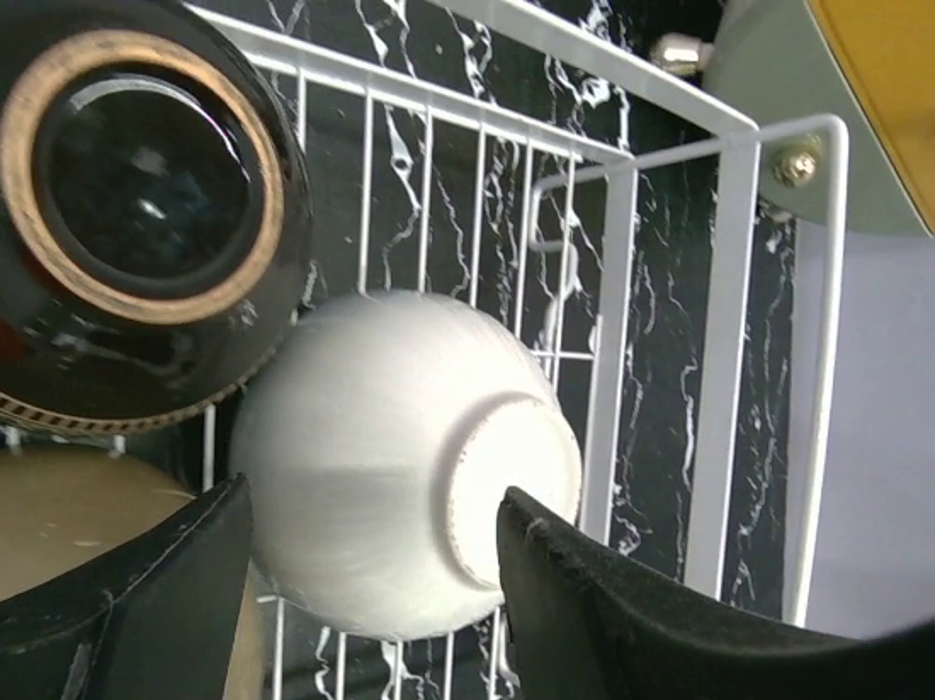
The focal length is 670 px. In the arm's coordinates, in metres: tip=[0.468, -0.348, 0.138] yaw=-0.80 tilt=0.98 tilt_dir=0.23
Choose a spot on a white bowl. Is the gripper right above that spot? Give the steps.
White bowl: at (400, 408)
Where the gripper would land: (279, 471)
Gap right in the picture: about 0.023 m
Gap up in the picture: about 0.018 m
Picture right, in the arm's axes = (cos(yaw), sin(yaw)) = (cos(-0.80), sin(-0.80)) = (0.697, -0.717)
Picture up, in the arm's axes = (-sin(yaw), cos(yaw)) = (0.717, 0.697)
Move = gap right * picture right + gap up * picture up = 0.023 * (0.697, -0.717) + 0.018 * (0.717, 0.697) = (0.029, -0.004) m
New position = tip + move = (0.468, -0.348) + (0.029, -0.004) = (0.497, -0.352) m
Length of the move = sqrt(0.029^2 + (-0.004)^2) = 0.029 m
Lined up (within 0.02 m)? 0.029 >= 0.02, so no
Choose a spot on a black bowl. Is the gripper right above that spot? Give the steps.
Black bowl: at (79, 204)
Where the gripper would land: (279, 471)
Gap right in the picture: about -0.057 m
Gap up in the picture: about 0.059 m
Picture right, in the arm's axes = (cos(yaw), sin(yaw)) = (cos(-0.80), sin(-0.80)) = (0.697, -0.717)
Picture up, in the arm's axes = (-sin(yaw), cos(yaw)) = (0.717, 0.697)
Move = gap right * picture right + gap up * picture up = -0.057 * (0.697, -0.717) + 0.059 * (0.717, 0.697) = (0.003, 0.082) m
New position = tip + move = (0.468, -0.348) + (0.003, 0.082) = (0.471, -0.266) m
Length of the move = sqrt(0.003^2 + 0.082^2) = 0.082 m
Lined up (within 0.02 m)? 0.082 >= 0.02, so no
